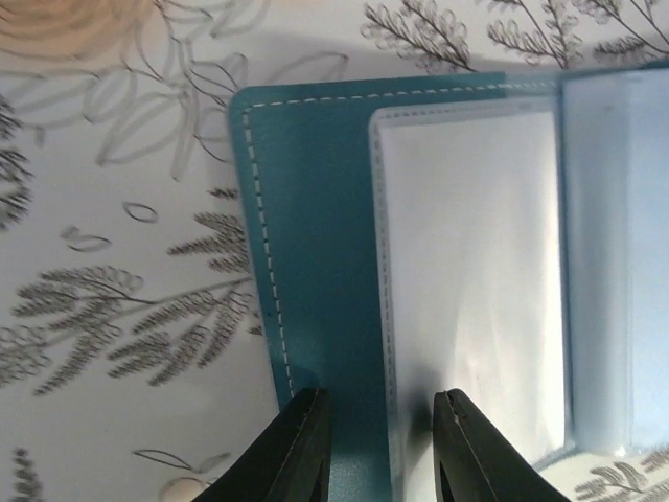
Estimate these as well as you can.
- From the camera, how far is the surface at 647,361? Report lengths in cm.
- 10.7 centimetres
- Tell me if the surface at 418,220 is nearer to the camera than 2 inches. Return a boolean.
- False
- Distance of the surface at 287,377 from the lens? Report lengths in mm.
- 98 millimetres
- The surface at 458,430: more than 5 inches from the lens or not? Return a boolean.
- False
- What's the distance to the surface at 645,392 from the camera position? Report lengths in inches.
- 4.3 inches
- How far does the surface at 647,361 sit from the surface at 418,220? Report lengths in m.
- 0.071 metres
